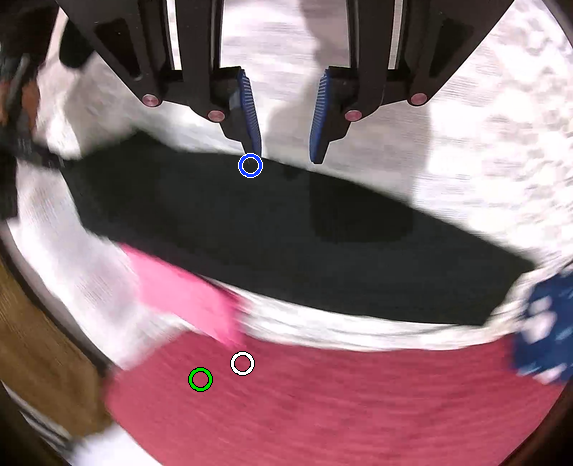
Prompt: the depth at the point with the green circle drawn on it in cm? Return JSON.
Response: {"value_cm": 35.9}

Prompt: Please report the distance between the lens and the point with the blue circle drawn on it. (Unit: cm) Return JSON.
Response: {"value_cm": 19.5}

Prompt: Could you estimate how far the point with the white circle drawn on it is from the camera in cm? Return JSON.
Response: {"value_cm": 38.0}

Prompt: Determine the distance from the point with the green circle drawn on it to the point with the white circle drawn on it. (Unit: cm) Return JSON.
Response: {"value_cm": 11.1}

